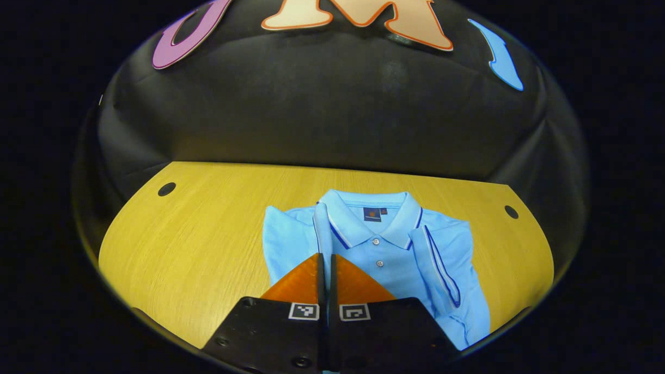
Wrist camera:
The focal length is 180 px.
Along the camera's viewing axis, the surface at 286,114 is 10.5 in out.
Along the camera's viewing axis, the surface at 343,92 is 9.3 in out.
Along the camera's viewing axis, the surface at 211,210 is 9.2 in out.
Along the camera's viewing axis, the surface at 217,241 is 7.4 in out.
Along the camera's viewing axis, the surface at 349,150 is 12.4 in out.
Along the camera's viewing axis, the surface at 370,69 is 8.1 in out.
